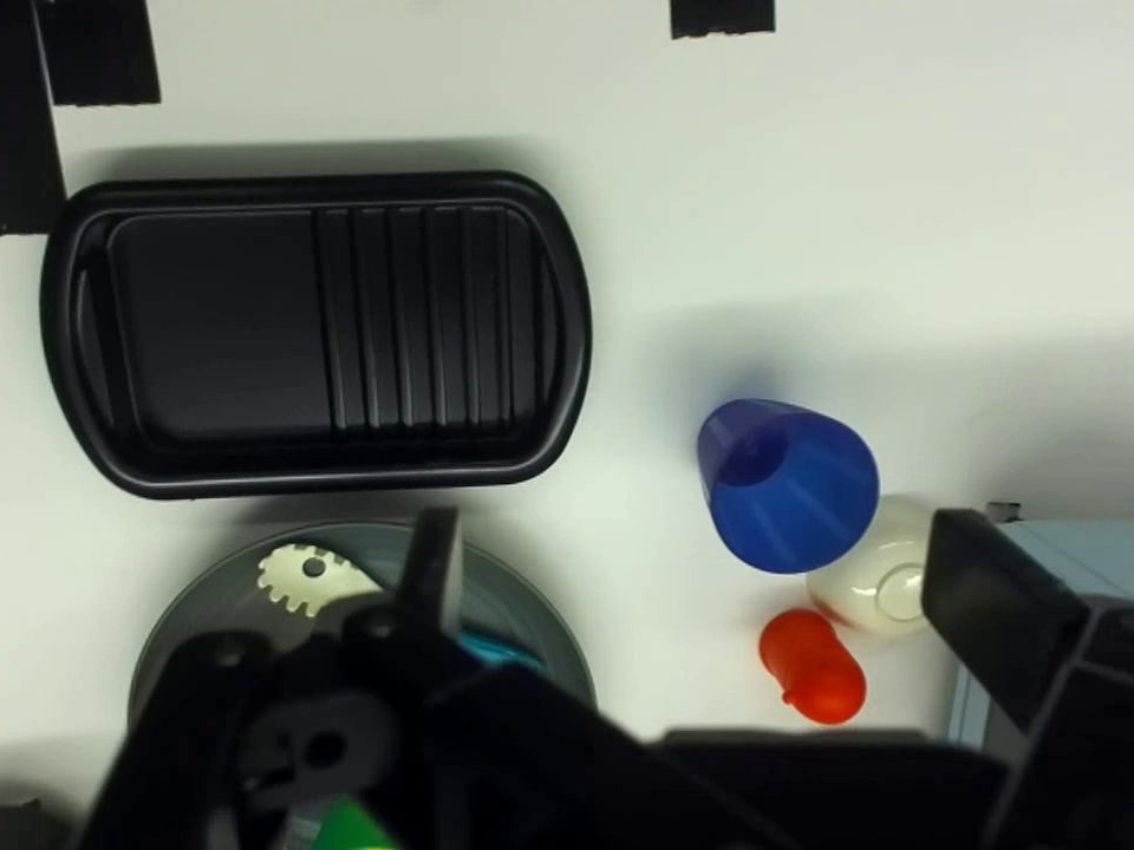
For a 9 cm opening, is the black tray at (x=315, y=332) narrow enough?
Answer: nope
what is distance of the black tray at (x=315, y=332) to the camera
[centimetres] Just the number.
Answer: 43.6
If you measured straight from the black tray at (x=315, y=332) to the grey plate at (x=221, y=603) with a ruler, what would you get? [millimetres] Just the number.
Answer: 156
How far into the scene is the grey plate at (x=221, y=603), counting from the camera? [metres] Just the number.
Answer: 0.463
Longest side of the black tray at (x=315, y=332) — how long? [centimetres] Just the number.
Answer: 25.6
